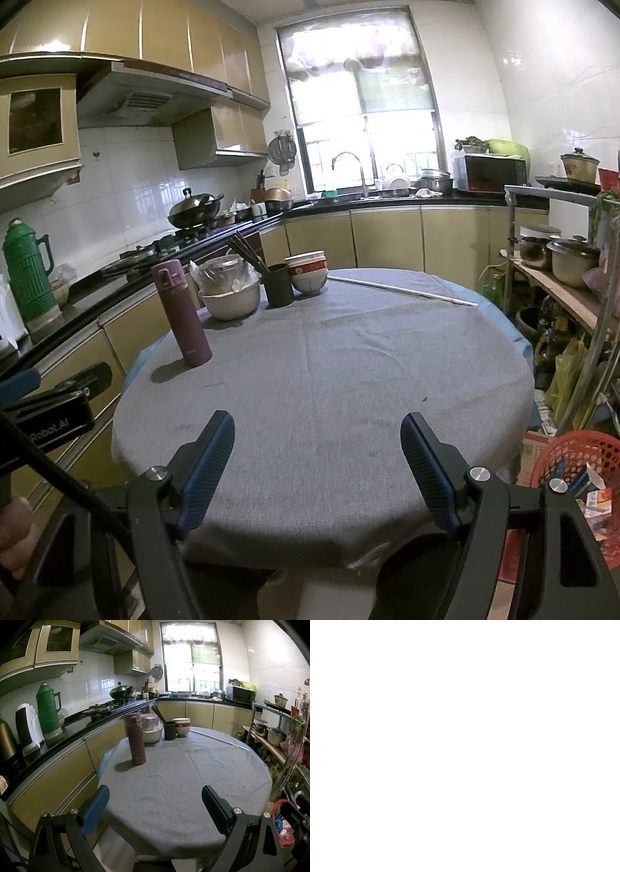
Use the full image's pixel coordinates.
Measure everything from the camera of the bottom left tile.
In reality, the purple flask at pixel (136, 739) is 2.4 inches wide.
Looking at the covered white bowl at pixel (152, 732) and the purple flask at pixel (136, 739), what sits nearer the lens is the purple flask.
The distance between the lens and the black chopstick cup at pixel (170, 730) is 28.0 inches.
